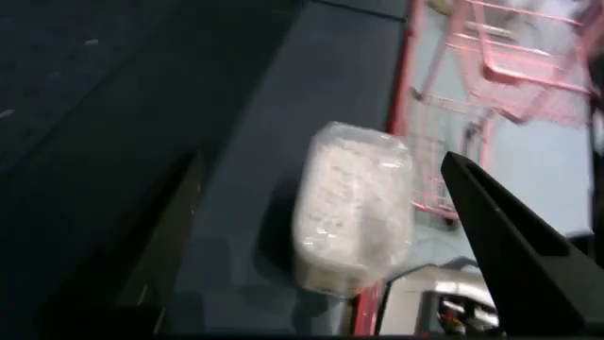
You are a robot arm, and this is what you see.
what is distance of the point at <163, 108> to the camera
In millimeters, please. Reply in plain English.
The range from the camera to the point at <163, 108> is 295 mm.
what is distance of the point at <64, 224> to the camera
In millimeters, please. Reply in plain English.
The range from the camera to the point at <64, 224> is 236 mm.
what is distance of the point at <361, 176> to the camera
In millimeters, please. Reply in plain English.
The range from the camera to the point at <361, 176> is 179 mm.
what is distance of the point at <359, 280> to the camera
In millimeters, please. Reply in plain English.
The range from the camera to the point at <359, 280> is 179 mm.
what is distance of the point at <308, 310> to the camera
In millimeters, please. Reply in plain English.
The range from the camera to the point at <308, 310> is 215 mm.
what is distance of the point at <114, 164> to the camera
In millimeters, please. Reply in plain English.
The range from the camera to the point at <114, 164> is 265 mm.
